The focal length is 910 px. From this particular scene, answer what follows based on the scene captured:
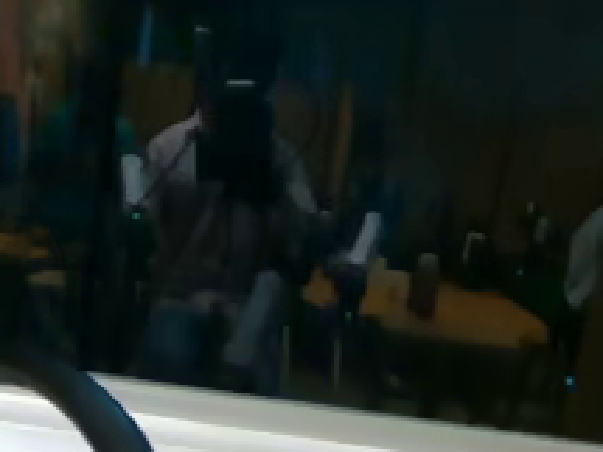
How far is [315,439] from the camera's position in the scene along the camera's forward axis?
1.997ft

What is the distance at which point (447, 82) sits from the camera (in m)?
0.707

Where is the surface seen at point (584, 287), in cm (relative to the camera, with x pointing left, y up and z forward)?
(-21.3, -4.9, 72.5)

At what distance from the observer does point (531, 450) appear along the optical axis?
0.648 metres

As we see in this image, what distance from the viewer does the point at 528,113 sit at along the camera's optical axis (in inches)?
27.93

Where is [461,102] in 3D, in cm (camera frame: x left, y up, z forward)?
(-11.6, 9.0, 70.9)

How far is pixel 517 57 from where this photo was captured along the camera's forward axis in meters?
0.706

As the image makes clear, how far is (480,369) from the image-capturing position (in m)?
0.725

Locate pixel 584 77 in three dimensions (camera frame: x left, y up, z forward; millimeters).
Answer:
(-203, 106, 708)

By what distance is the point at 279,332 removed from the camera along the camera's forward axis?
72.0 centimetres

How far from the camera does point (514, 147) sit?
28.03 inches

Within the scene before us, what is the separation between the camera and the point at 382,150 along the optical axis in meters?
0.711
